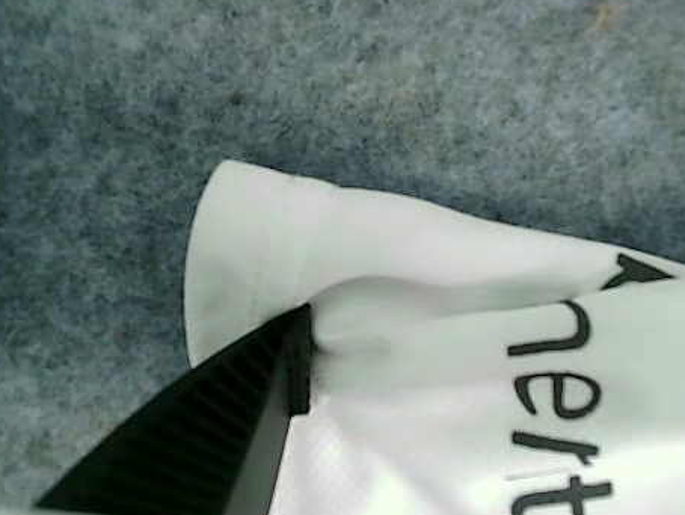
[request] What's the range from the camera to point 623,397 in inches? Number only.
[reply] 4.5
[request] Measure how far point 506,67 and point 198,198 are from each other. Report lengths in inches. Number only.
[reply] 2.2
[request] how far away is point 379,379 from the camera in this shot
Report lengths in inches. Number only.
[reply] 4.7
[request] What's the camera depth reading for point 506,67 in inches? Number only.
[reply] 4.2
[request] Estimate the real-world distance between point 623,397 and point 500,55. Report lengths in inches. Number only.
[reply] 2.3
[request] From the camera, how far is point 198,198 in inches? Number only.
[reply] 4.6
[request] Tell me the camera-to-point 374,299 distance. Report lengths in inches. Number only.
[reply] 4.7
